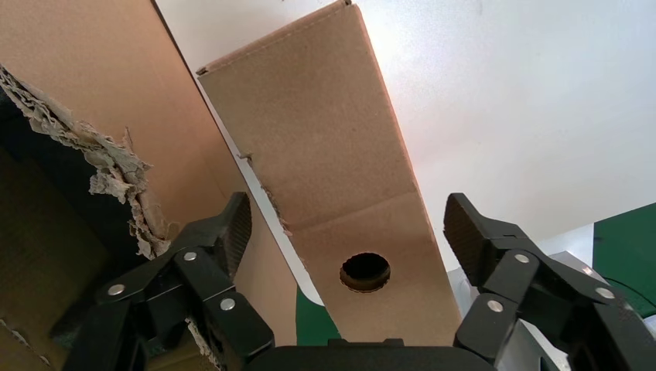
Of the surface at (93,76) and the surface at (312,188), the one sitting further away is the surface at (93,76).
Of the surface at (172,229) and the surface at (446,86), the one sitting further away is the surface at (446,86).
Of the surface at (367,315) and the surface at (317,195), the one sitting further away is the surface at (367,315).
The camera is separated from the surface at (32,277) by 369 millimeters.
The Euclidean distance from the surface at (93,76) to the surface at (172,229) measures 81 millimeters.
